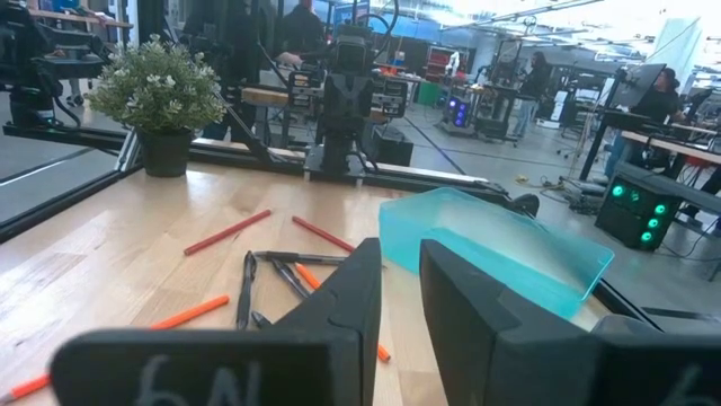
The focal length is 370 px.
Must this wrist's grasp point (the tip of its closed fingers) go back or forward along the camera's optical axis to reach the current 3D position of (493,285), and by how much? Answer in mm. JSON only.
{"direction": "back", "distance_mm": 32}

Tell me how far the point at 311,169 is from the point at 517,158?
4.399m

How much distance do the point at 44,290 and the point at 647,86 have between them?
3975 mm

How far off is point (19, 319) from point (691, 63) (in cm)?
485.4

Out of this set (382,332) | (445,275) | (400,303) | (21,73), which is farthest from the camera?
(21,73)

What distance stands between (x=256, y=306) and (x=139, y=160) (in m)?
0.459

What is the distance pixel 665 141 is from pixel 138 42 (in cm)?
326.2

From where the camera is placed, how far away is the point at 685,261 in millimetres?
2913

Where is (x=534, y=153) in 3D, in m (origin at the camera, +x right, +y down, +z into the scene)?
(2.324, -0.641, 4.868)

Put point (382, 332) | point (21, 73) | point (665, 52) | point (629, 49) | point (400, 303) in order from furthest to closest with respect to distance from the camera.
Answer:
point (629, 49), point (665, 52), point (21, 73), point (400, 303), point (382, 332)

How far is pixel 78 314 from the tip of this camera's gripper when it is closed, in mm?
342

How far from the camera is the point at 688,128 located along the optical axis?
2.781 meters

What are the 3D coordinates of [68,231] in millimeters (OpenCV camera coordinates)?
(-354, 36, 439)

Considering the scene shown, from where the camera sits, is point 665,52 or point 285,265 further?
point 665,52

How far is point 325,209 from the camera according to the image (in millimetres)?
626

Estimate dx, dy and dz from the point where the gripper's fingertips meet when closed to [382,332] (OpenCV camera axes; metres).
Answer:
(0.011, 0.108, 0.247)

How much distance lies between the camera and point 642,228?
2927 millimetres

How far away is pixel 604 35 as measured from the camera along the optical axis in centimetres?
431.7

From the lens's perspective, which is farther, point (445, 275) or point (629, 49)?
point (629, 49)

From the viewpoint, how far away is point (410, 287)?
0.441m

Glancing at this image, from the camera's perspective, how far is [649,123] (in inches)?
118.27

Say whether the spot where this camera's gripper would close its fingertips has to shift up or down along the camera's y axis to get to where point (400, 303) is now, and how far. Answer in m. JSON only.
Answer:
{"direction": "down", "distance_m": 0.094}

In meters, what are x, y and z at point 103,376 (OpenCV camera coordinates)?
(-0.024, 0.016, 0.034)

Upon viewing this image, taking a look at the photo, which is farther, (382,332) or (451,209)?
(451,209)

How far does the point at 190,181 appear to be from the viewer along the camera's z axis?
2.153 feet

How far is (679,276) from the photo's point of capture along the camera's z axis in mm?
2615

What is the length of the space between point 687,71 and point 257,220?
4.571 meters
